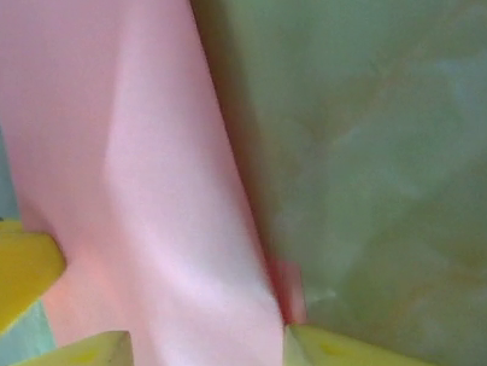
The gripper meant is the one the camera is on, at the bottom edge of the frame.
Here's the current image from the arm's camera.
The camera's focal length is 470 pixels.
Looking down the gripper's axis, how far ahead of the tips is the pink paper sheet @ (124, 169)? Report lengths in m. 0.043
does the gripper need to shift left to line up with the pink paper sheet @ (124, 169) Yes.
